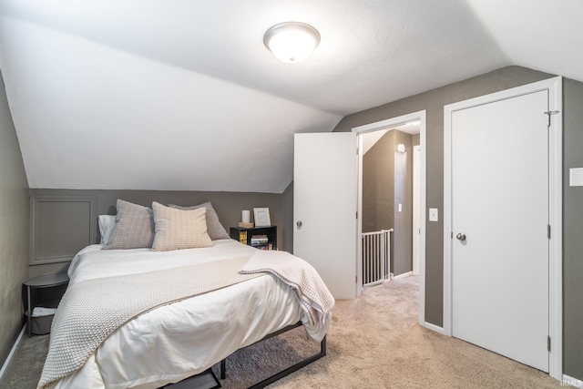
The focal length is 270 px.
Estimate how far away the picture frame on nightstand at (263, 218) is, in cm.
402.3
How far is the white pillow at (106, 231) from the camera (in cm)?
279.5
